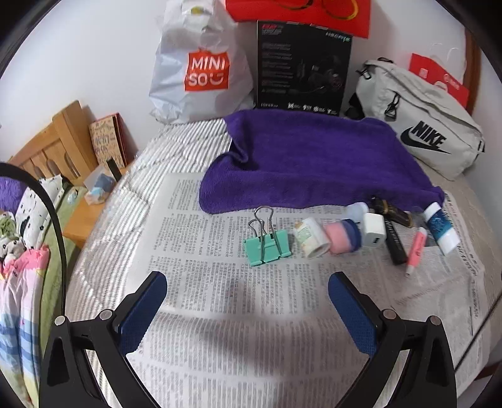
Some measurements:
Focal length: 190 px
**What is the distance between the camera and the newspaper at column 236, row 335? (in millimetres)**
135 mm

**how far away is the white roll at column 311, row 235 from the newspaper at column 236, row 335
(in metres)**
0.109 m

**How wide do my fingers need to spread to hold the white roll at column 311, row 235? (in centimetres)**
2.6 cm

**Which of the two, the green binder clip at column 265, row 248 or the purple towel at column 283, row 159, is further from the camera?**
the purple towel

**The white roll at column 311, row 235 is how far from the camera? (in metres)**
0.170 m

